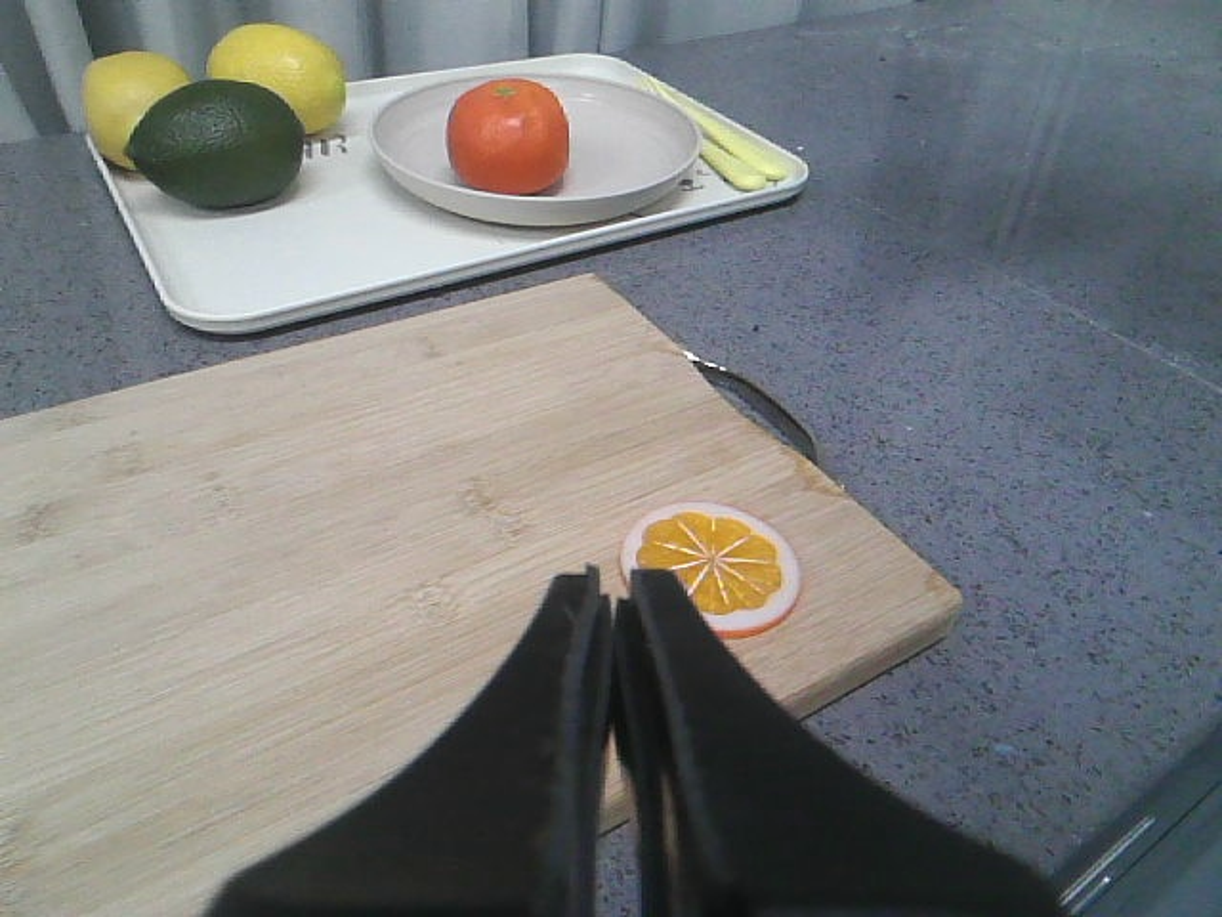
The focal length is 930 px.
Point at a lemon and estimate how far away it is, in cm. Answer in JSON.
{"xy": [273, 56], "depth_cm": 55.7}
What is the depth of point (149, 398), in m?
0.364
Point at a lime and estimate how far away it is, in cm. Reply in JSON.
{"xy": [218, 142], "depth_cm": 47.8}
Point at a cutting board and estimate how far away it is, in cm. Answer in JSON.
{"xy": [273, 558], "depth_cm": 30.4}
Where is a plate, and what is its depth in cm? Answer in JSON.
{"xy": [634, 144], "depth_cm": 62.0}
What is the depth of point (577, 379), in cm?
39.1
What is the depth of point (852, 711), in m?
0.288
